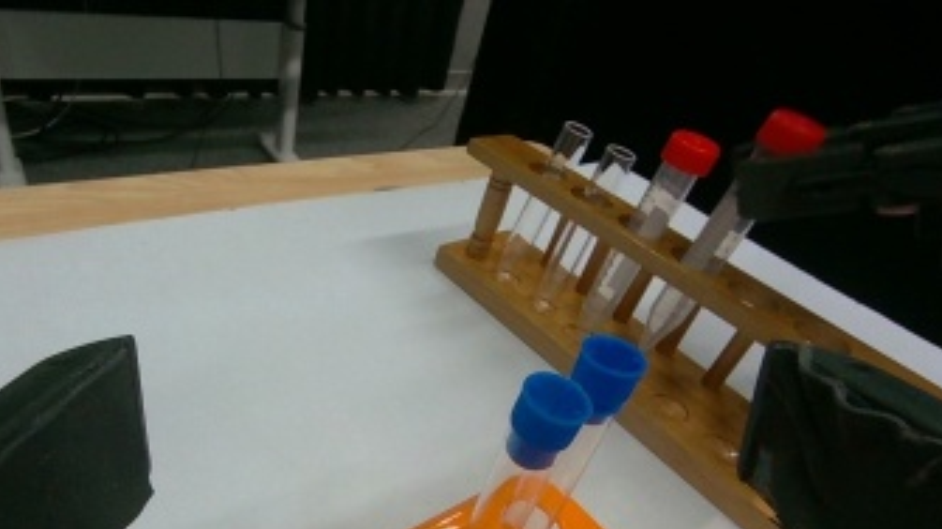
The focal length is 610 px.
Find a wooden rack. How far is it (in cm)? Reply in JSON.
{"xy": [684, 415], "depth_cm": 30.0}
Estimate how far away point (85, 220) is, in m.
0.39
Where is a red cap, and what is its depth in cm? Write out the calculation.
Location: (794, 133)
Edge pixels: (765, 124), (813, 148)
Span in pixels = √((813 - 765)² + (148 - 124)²) = 54 px
True span ≈ 1.9 cm
Distance from the camera = focal length · true span / span in pixels = 610 · 1.9 / 54 = 21.5 cm
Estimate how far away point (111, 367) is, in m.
0.08
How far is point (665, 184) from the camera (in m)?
0.27
